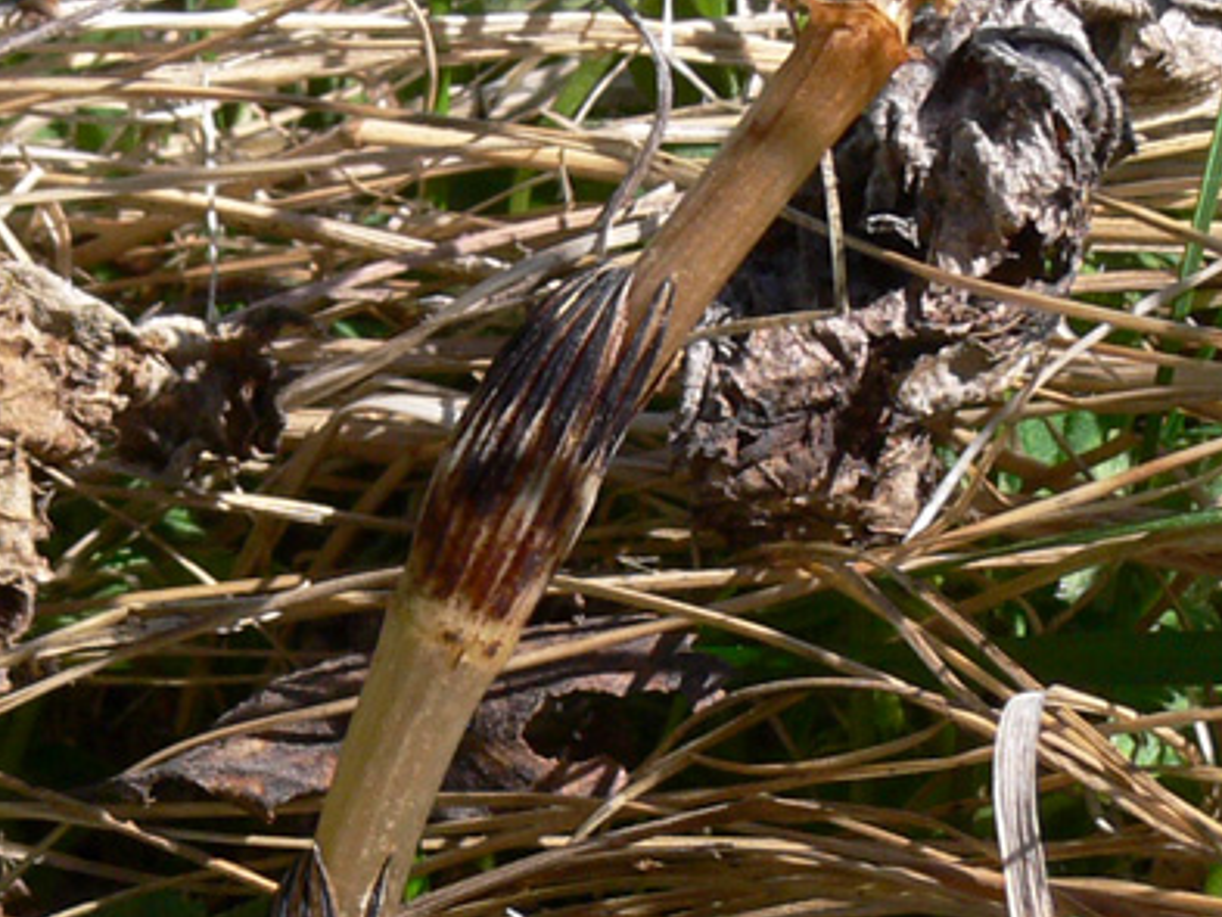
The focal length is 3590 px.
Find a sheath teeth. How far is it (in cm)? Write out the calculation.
Location: (533, 458)
Edge pixels: (439, 638), (629, 268)
Span in the image = √((629 − 439)² + (638 − 268)²) = 416 px
Physical span ≈ 2.3 cm
Distance = focal length × physical span ÷ span in the image = 3590 × 2.3 ÷ 416 = 19.8 cm
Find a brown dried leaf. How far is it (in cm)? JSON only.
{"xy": [17, 421], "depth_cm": 25.7}
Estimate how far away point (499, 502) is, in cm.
20.0
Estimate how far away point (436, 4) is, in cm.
28.0
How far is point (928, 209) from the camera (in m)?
0.242
